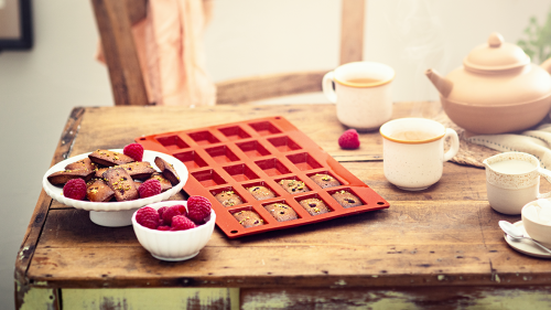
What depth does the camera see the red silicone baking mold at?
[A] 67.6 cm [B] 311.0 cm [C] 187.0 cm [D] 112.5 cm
D
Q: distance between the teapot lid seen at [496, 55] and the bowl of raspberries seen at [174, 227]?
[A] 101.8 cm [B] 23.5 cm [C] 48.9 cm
C
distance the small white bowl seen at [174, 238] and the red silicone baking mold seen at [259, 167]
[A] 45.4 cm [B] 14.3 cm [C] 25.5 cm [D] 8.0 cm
C
